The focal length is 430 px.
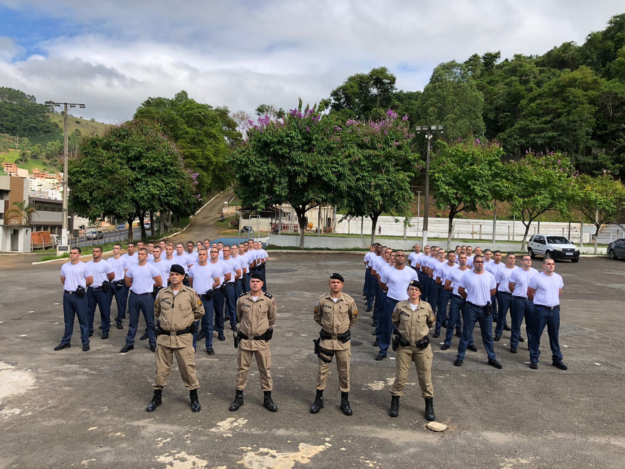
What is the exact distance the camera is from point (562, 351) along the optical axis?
8.59 meters

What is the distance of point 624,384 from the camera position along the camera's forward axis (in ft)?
22.4

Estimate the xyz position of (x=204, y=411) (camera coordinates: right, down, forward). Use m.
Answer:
(-1.40, 2.30, 5.63)

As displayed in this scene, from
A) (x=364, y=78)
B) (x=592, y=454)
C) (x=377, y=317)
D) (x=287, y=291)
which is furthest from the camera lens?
(x=364, y=78)

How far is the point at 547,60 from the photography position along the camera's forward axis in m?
78.6

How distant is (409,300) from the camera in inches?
238

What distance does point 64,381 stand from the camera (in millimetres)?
6594

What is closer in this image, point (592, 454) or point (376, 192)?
point (592, 454)

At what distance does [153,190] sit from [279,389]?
88.4 feet

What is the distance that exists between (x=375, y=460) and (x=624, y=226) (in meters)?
47.6

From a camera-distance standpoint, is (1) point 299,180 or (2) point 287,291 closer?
(2) point 287,291

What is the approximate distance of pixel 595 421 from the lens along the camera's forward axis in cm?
555

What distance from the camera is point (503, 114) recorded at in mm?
65500

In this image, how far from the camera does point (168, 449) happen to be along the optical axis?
4672 millimetres

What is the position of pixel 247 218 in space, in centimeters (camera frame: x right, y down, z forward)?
(-805, -197, 5391)

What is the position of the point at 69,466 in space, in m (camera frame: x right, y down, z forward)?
(-2.44, 2.33, 4.34)

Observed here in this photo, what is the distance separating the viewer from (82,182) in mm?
29828

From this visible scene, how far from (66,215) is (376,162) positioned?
1999 centimetres

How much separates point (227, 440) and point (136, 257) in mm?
6233

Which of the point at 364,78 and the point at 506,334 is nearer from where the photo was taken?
the point at 506,334

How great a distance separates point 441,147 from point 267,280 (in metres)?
22.7

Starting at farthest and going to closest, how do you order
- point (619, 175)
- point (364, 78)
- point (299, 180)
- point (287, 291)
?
point (364, 78) > point (619, 175) > point (299, 180) > point (287, 291)

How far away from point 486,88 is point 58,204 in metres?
65.1
